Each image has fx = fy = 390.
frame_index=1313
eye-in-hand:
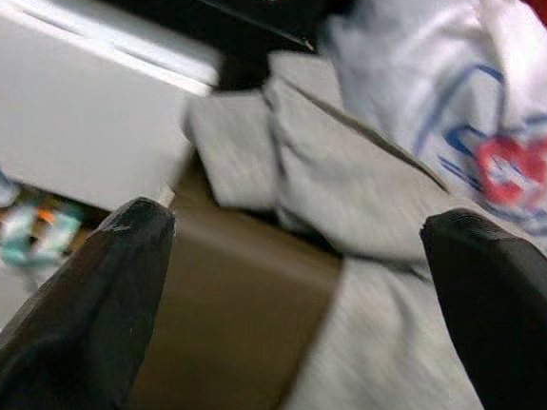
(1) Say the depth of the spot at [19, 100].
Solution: 32.2 cm.
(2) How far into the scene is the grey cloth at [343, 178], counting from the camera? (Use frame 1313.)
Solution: 22.6 cm.
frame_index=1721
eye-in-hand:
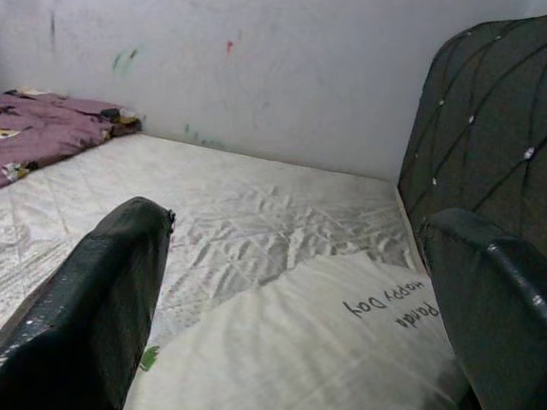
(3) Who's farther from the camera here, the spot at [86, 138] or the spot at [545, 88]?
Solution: The spot at [86, 138].
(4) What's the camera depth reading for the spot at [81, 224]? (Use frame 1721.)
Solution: 89.6 cm.
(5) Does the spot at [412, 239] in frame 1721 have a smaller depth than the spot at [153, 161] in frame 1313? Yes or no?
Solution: No.
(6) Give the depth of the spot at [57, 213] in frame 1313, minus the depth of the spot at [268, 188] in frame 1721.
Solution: -81.0 cm.
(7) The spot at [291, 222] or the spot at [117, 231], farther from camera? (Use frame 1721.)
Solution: The spot at [291, 222].
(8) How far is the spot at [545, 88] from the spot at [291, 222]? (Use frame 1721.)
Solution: 62.3 cm.
